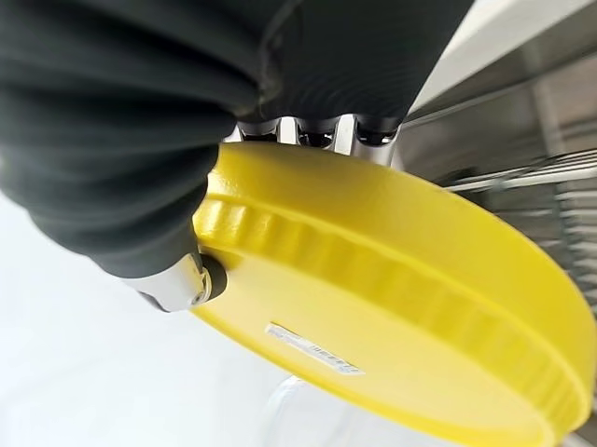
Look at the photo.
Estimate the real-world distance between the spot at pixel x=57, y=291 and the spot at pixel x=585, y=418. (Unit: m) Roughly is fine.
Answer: about 0.58 metres
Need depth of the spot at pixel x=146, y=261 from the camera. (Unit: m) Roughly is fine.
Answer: about 0.07 metres
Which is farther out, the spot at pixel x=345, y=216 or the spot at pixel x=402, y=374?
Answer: the spot at pixel x=402, y=374
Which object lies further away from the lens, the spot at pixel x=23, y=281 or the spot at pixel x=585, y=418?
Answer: the spot at pixel x=23, y=281
